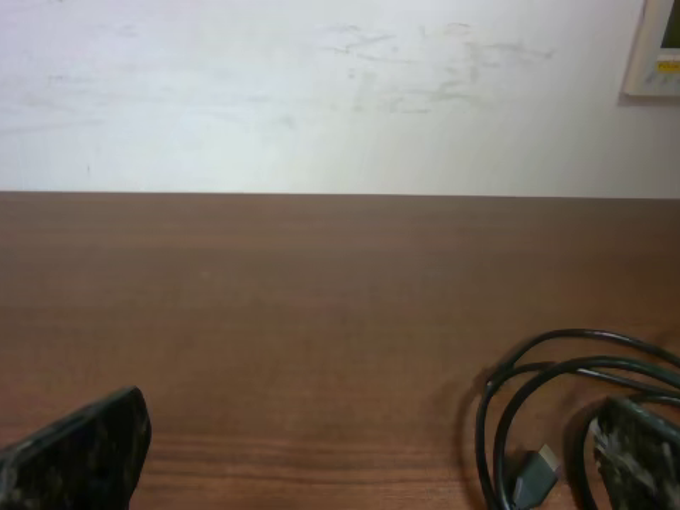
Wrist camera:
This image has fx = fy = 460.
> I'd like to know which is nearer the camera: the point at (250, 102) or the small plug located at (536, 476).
The small plug located at (536, 476).
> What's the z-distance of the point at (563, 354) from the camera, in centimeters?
34.9 cm.
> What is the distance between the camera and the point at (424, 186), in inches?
24.4 in.
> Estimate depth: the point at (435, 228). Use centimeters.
53.8 cm.
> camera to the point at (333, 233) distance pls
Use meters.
0.535 m.
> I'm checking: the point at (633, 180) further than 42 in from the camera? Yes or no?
No.
